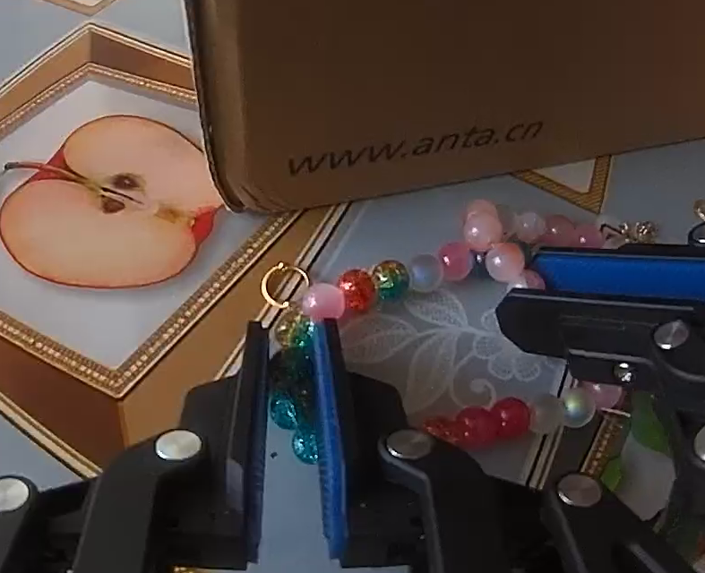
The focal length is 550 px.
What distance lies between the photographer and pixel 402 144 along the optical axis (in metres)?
0.131

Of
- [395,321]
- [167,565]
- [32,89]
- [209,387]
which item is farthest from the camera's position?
[32,89]

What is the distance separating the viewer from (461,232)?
5.75 inches

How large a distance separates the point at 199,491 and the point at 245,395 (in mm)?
21

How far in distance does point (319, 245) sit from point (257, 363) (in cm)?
4.6

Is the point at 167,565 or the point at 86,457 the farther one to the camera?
the point at 86,457

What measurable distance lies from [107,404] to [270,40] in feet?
0.275

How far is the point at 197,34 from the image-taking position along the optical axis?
0.089 meters

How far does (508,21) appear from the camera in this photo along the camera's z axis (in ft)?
0.342

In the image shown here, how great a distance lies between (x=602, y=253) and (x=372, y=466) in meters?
0.067

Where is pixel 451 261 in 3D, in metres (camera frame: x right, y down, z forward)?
(0.025, -0.006, 0.135)

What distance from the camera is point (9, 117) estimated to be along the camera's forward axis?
0.477 ft

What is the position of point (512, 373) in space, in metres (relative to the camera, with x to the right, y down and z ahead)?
(0.038, 0.021, 0.127)

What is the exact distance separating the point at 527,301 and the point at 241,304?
0.065 m

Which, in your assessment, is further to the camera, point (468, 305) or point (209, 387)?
point (468, 305)

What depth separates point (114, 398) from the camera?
0.368 feet

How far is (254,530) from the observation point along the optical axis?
0.246 feet

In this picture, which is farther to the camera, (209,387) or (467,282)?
(467,282)

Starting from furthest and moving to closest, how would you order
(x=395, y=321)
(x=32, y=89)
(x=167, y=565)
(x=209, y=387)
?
(x=32, y=89), (x=395, y=321), (x=209, y=387), (x=167, y=565)

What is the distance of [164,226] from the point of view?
0.445 feet

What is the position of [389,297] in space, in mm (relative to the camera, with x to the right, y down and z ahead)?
(9, 3, 132)

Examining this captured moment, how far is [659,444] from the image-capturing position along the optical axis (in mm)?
121

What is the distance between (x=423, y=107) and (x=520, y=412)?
0.237 feet
